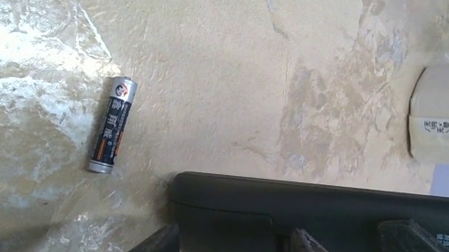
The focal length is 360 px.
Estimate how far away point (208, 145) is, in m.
0.21
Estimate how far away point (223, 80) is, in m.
0.20
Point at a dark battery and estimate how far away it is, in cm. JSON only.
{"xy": [124, 87], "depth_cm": 15.3}
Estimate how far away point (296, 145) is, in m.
0.27
